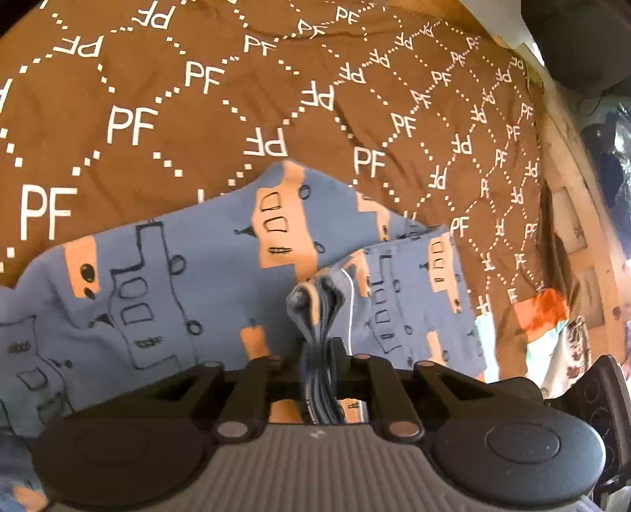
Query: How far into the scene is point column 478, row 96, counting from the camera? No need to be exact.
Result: 33 cm
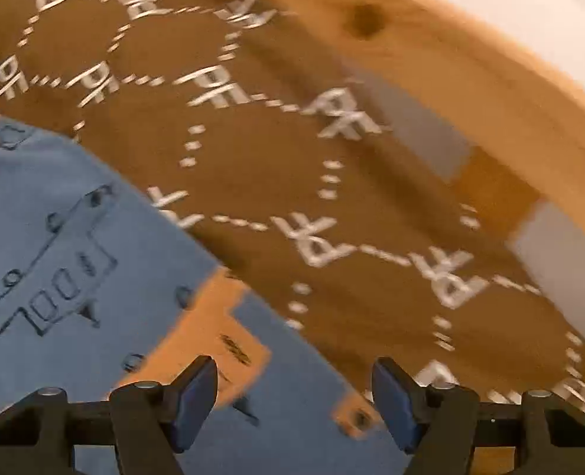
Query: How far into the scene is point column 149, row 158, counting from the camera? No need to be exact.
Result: 23 cm
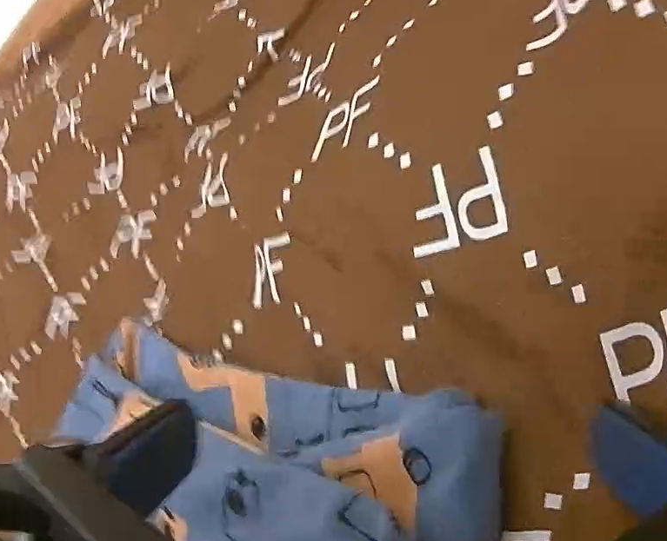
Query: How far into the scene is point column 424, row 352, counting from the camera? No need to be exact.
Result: 20 cm
